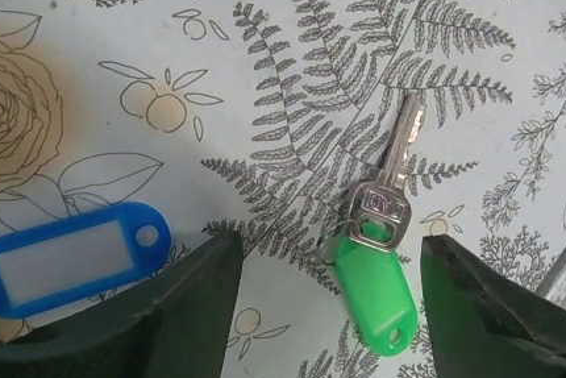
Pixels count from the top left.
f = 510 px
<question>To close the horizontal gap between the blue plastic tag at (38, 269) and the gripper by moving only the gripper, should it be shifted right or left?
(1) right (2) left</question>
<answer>(2) left</answer>
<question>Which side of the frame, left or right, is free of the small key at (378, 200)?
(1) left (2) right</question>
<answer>(1) left</answer>
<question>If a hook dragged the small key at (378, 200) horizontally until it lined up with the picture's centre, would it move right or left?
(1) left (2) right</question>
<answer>(1) left</answer>
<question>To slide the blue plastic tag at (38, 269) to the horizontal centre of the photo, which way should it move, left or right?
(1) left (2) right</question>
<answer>(2) right</answer>
